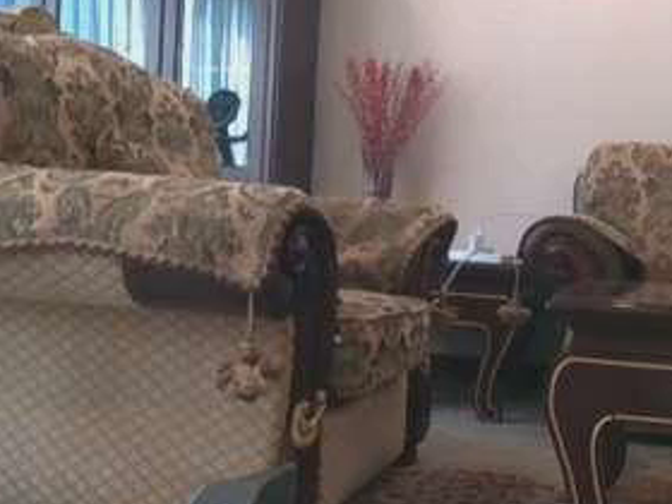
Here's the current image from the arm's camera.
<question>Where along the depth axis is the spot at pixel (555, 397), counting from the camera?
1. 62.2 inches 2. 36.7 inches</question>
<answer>1</answer>
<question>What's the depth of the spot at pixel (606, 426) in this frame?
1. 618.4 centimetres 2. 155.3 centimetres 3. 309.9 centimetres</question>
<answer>2</answer>
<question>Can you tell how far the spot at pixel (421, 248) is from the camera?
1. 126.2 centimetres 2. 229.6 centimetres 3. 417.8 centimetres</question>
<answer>2</answer>
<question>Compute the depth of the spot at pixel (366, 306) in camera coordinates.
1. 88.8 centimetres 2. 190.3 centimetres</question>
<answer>2</answer>
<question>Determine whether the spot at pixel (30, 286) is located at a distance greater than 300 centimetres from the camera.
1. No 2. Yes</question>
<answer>1</answer>
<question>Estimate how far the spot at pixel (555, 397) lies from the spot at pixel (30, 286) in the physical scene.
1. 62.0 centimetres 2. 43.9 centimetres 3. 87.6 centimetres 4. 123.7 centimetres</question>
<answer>3</answer>
